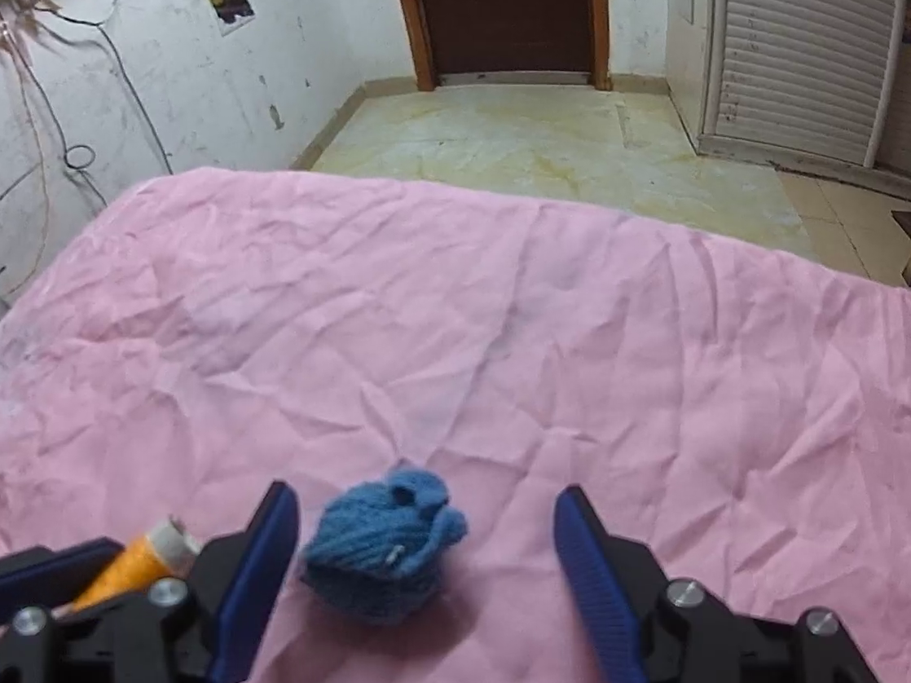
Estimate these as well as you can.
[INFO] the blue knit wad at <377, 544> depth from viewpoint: 10.0 cm
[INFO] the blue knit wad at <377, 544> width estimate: 2.9 cm
